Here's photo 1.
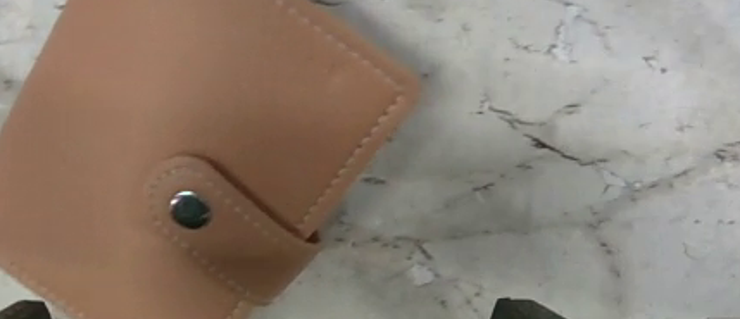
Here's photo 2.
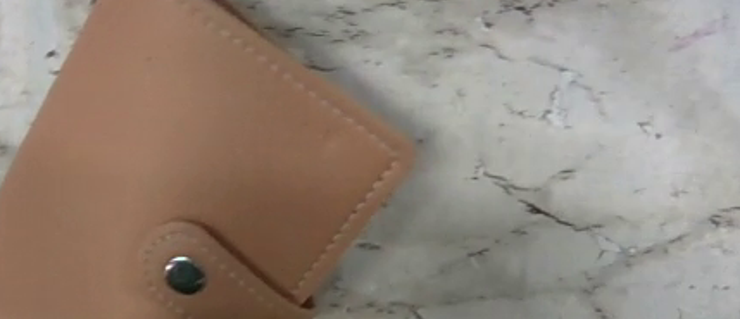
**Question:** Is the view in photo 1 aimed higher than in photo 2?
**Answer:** no

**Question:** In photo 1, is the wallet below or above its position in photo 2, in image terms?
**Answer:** above

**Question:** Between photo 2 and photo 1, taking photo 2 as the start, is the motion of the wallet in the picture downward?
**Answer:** no

